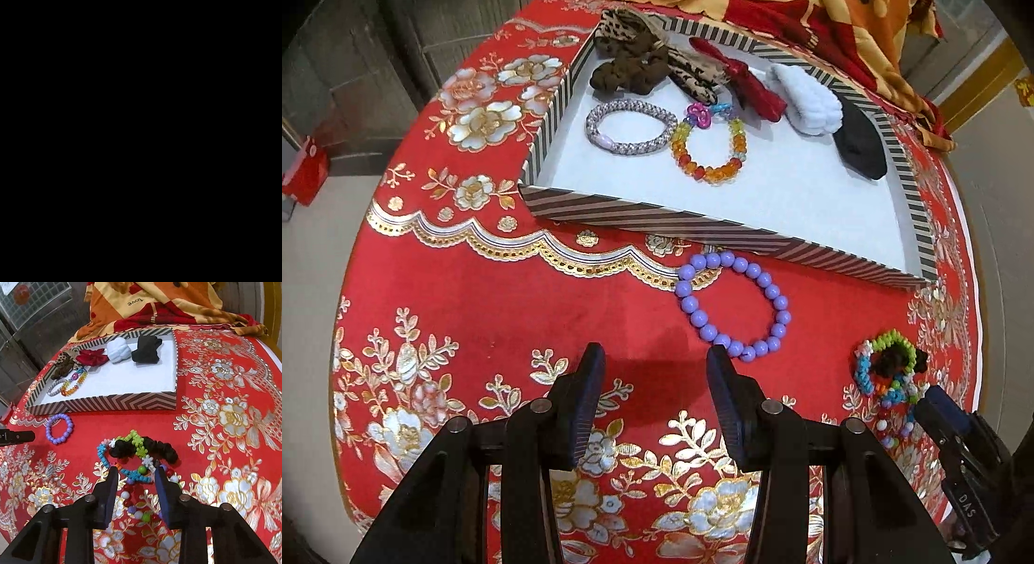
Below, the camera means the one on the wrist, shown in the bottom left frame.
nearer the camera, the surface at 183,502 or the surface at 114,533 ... the surface at 183,502
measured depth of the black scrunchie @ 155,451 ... 6.2 inches
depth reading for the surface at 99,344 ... 13.5 inches
